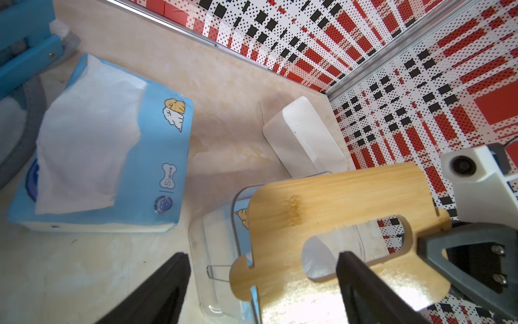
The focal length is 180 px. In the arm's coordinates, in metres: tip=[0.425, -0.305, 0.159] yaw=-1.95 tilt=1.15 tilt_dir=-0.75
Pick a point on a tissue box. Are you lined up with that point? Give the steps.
Tissue box: at (146, 208)
Going straight down, the gripper lands at: (234, 266)
Error right in the picture ~ -0.050 m
Error up in the picture ~ 0.039 m
Picture right, in the arm's axes = (cos(yaw), sin(yaw)) = (cos(-1.95), sin(-1.95)) = (-0.370, -0.929)
Picture up, in the arm's axes = (-sin(yaw), cos(yaw)) = (0.929, -0.370)
Move = error right * picture right + error up * picture up = -0.050 * (-0.370, -0.929) + 0.039 * (0.929, -0.370) = (0.055, 0.032) m
Target = tip + move = (0.425, -0.305) + (0.055, 0.032) = (0.480, -0.273) m
Distance to move = sqrt(0.055**2 + 0.032**2) = 0.064 m
Lined up (within 0.02 m)? 0.064 >= 0.02, so no
